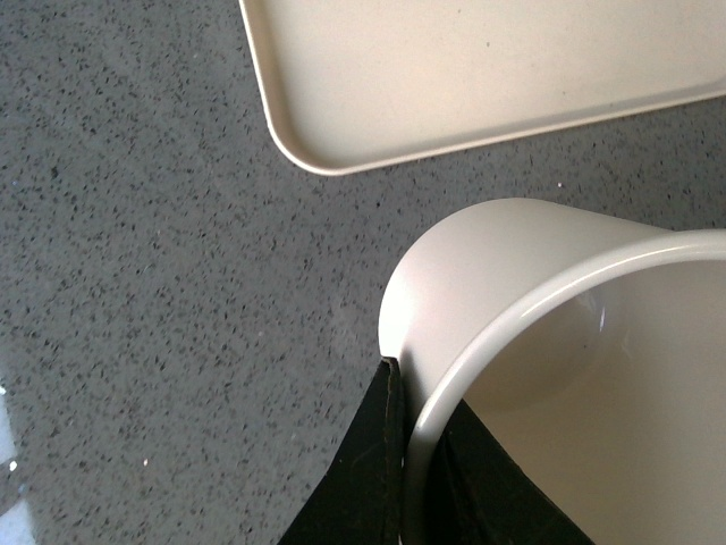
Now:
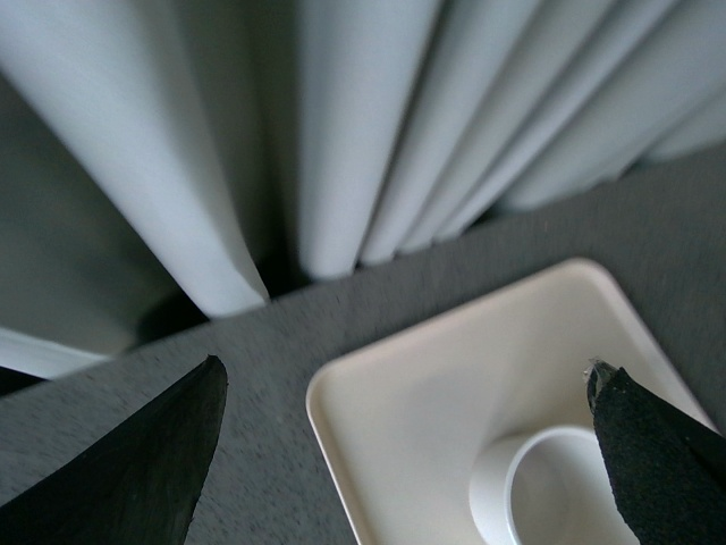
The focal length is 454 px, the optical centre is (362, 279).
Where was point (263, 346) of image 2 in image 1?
out of view
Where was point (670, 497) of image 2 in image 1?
on the gripper
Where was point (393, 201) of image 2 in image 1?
out of view
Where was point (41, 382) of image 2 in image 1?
out of view
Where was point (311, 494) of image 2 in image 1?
out of view
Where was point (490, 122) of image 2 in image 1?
out of view
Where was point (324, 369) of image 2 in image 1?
out of view
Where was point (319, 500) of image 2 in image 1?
out of view
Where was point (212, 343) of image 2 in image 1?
out of view
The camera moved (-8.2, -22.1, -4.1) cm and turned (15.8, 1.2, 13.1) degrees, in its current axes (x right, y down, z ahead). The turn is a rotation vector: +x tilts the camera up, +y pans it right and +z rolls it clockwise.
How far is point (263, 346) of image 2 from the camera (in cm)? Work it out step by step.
Match in image 1: out of view, so can't triangulate
Estimated depth ≈ 35.2 cm
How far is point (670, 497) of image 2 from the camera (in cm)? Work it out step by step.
Match in image 1: it moves with the camera, so can't triangulate
Estimated depth ≈ 7.6 cm
